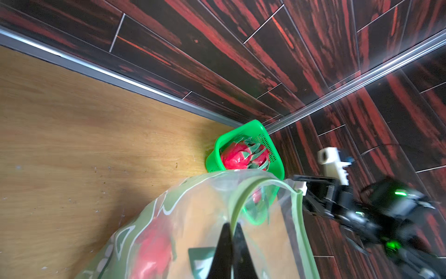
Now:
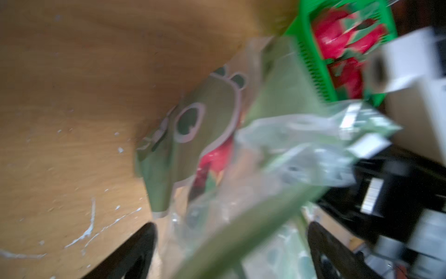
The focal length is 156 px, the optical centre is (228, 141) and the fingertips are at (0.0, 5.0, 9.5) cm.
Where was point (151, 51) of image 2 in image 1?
[99, 182]
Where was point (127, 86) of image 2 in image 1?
[70, 216]
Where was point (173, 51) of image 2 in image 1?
[119, 179]
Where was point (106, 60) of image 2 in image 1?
[55, 195]
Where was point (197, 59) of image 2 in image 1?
[140, 181]
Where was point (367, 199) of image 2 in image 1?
out of view
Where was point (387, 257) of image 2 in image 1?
out of view
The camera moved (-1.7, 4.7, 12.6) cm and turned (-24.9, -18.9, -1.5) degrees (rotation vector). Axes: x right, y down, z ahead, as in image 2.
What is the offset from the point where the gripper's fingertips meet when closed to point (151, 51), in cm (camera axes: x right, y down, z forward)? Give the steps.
Match in image 1: (99, 182)
Lens distortion: small, but non-square pixels can throw off triangulation
Estimated depth ≈ 23.5 cm
Right of the camera ≈ -11.7 cm
Down from the camera ≈ -12.6 cm
From the fingertips = (right, down, depth) - fingertips = (-11.7, -12.6, 23.5) - (0.0, 5.0, 9.5) = (-11.7, -17.6, 14.0) cm
Would closing now pinch that exact spot? no
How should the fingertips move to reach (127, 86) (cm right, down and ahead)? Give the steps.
Match in image 1: (70, 216)
Lens distortion: small, but non-square pixels can throw off triangulation
Estimated depth ≈ 21.9 cm
Right of the camera ≈ -14.2 cm
Down from the camera ≈ -7.2 cm
From the fingertips = (right, down, depth) - fingertips = (-14.2, -7.2, 21.9) - (0.0, 5.0, 9.5) = (-14.2, -12.2, 12.4) cm
Would closing now pinch that exact spot? no
